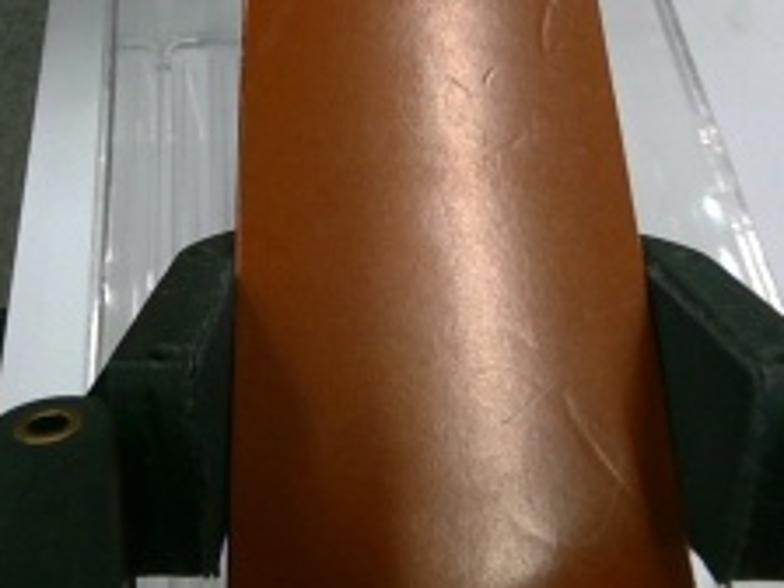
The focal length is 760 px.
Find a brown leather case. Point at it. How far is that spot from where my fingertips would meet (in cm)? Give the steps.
Where the fingertips would meet: at (429, 285), depth ≈ 11.2 cm
Brown leather case: at (442, 257), depth ≈ 8.9 cm
Forward = object depth - fingertip depth = 8.9 - 11.2 = -2.3 cm
Right of the fingertips ≈ 0.0 cm
Down from the fingertips ≈ -0.5 cm
Straight-line distance = √(forward² + right² + down²) = √((-2.3)² + 0.0² + (-0.5)²) = 2.4 cm
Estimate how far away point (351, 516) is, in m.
0.080
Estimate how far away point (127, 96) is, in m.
0.278
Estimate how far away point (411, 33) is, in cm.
10.0
